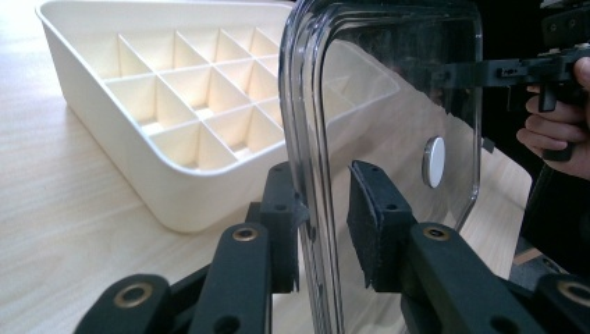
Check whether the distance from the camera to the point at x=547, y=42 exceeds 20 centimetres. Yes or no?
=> Yes.
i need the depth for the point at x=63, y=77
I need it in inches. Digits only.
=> 9.2
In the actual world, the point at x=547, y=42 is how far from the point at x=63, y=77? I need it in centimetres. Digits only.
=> 46.8
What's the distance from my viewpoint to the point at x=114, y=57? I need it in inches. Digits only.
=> 11.0
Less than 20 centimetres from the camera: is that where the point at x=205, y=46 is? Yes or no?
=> No.
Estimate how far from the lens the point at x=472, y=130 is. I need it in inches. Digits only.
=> 12.4
